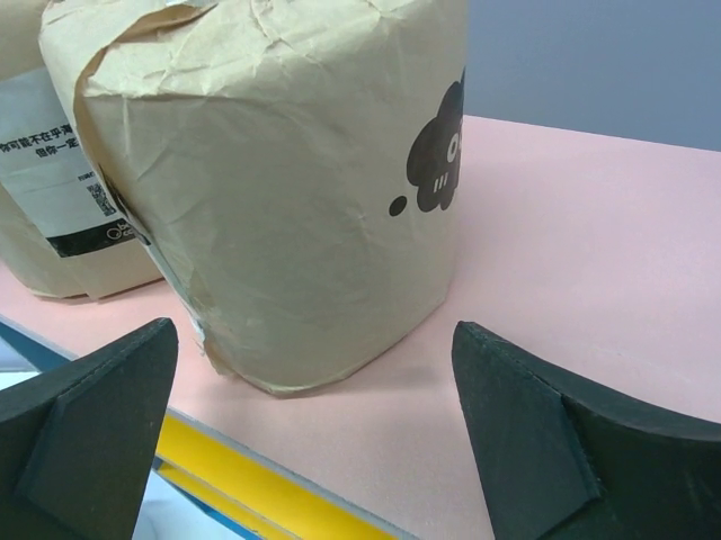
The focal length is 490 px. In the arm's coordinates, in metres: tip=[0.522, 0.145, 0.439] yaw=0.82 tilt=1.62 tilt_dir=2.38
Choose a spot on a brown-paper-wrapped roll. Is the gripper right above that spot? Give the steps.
Brown-paper-wrapped roll: at (265, 111)
Where the gripper would land: (313, 329)
Offset right in the picture ≈ 0.005 m (measured in the arm's xy plane; from this camera angle, the point appears left of the landing spot)
Offset up in the picture ≈ -0.007 m (measured in the arm's xy plane; from this camera angle, the point appears above the landing spot)
Picture right, in the arm's axes = (cos(yaw), sin(yaw)) = (cos(0.82), sin(0.82)) = (0.682, 0.731)
Picture up, in the arm's axes = (-sin(yaw), cos(yaw)) = (-0.731, 0.682)
Move = offset right · picture right + offset up · picture up = 0.005 · (0.682, 0.731) + (-0.007) · (-0.731, 0.682) = (0.009, -0.001) m
New position = tip + move = (0.522, 0.145) + (0.009, -0.001) = (0.531, 0.144) m
Length of the move = √(0.009² + (-0.001)²) = 0.009 m
Lined up (within 0.02 m)? 0.009 < 0.02, so yes
